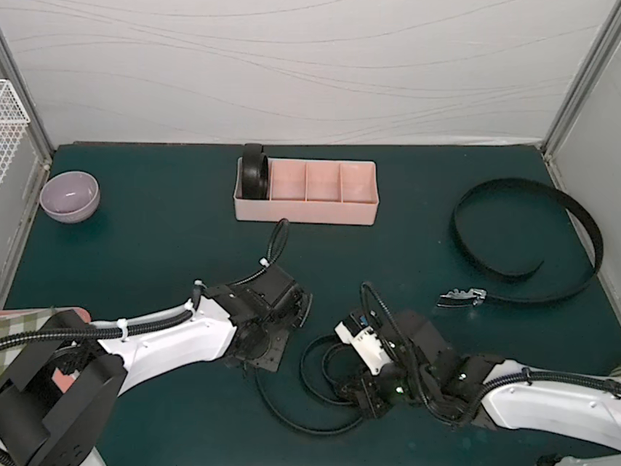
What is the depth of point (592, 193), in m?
1.121
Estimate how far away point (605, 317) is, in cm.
98.4
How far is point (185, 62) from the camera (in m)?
1.087
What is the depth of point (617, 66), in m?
1.050
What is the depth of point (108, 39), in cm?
103.8
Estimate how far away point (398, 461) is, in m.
0.813
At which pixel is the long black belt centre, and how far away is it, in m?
(254, 171), 1.029 m
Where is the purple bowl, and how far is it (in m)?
(69, 196), 1.099 m
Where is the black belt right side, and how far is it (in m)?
(450, 296), 0.956 m
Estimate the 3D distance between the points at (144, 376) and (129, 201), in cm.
61.3
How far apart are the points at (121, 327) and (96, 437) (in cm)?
9.7
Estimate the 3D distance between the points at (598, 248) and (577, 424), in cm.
63.7
